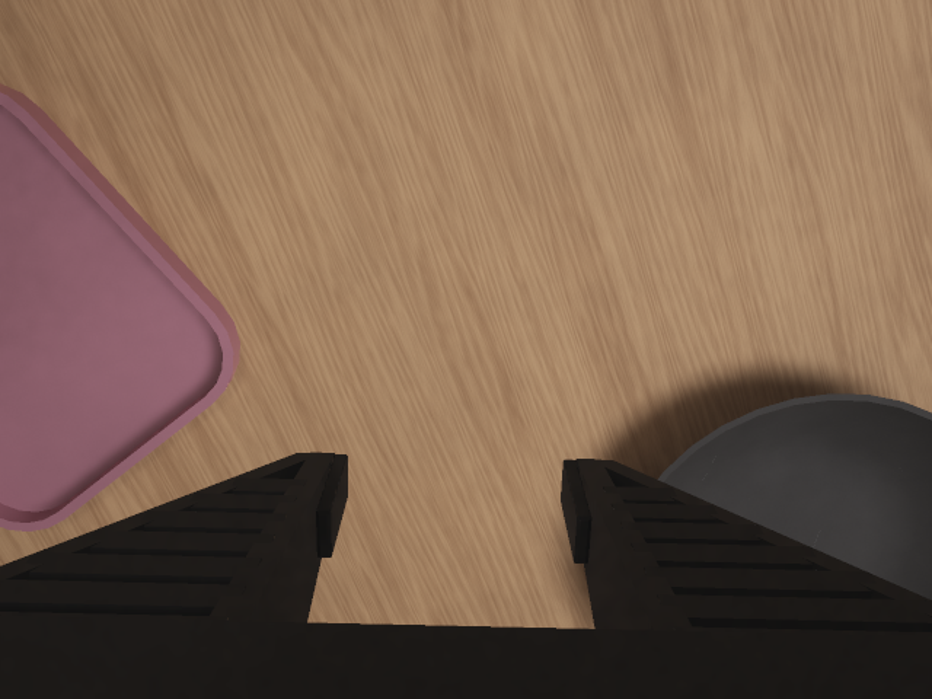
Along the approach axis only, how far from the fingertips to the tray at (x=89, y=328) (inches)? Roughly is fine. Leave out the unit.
10
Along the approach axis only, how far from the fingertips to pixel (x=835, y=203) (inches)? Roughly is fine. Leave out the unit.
10
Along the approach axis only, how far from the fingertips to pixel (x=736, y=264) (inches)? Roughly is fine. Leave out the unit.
10
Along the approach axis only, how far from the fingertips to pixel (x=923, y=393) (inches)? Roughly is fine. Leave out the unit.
11
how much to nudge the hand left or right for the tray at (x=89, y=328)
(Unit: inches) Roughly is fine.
left by 6
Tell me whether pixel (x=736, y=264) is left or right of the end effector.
right
